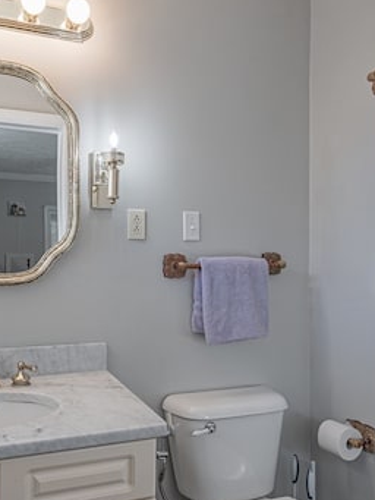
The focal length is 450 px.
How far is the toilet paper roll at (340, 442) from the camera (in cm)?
160.4
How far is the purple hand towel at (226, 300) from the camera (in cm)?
171.5
